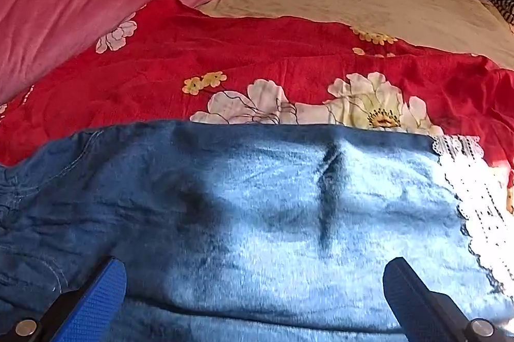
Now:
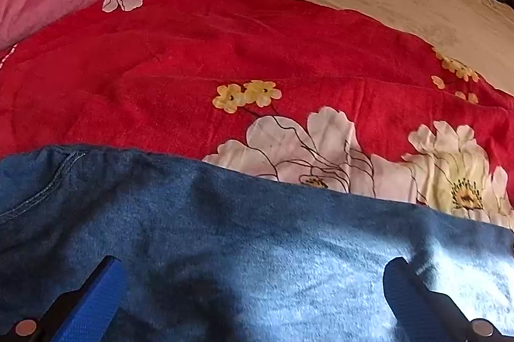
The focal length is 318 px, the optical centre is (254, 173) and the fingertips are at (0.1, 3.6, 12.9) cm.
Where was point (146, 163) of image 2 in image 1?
[144, 124]
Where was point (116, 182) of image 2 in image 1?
[125, 140]
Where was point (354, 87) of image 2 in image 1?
[279, 64]
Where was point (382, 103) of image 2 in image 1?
[302, 70]
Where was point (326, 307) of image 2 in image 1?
[266, 186]
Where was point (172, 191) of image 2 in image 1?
[161, 136]
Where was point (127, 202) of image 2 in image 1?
[134, 146]
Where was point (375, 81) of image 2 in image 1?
[296, 58]
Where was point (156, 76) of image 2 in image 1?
[144, 83]
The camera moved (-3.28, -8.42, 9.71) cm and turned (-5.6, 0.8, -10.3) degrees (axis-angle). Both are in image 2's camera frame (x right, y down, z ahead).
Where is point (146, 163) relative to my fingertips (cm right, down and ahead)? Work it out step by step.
In image 1: (144, 124)
Lens distortion: small
Without the rotation = (144, 124) rotated by (5.6, -0.8, 10.3) degrees = (150, 71)
Disparity in y = 71 - 163 = -92 px
Pixels from centre = 71 - 173 = -102 px
Depth = (focal length * move down - pixels from centre * move ahead) / disparity = (318 * (-8.42) - (-102) * 9.71) / (-92) = (-2677.56 - (-990.42)) / (-92) = -1687.14 / (-92) = 18.3 cm
Right of the camera ≈ -6.5 cm
Down from the camera ≈ -0.6 cm
From the fingertips = (right, down, depth) - fingertips = (-6.5, -0.6, 18.3) - (0.1, 3.6, 12.9) = (-6.6, -4.2, 5.4) cm
Would the fingertips close on that exact spot? no
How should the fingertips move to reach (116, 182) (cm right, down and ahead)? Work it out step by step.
In image 1: (125, 140)
Lens distortion: too large to triangulate
Depth by eye ≈ 17.1 cm
Right of the camera ≈ -8.0 cm
Down from the camera ≈ 0.5 cm
From the fingertips = (right, down, depth) - fingertips = (-8.0, 0.5, 17.1) - (0.1, 3.6, 12.9) = (-8.1, -3.1, 4.2) cm
Would the fingertips close on that exact spot? no
